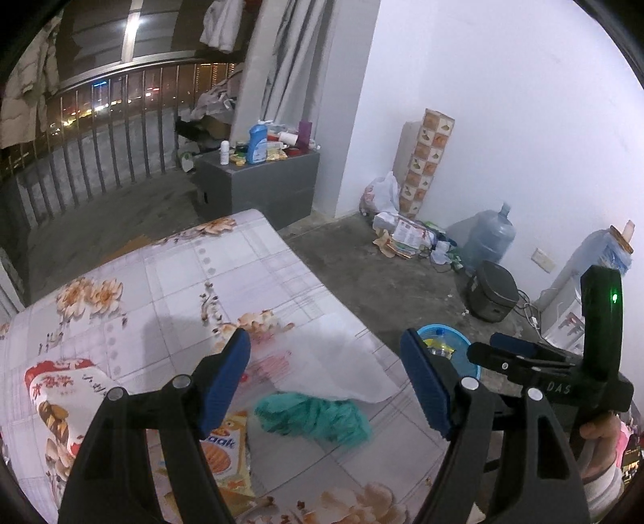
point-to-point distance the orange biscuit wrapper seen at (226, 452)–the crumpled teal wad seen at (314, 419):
0.092 metres.
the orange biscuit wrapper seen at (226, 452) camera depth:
0.172 metres.
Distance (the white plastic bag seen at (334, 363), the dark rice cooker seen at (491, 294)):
0.981 metres.
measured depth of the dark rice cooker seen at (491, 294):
0.926 metres.
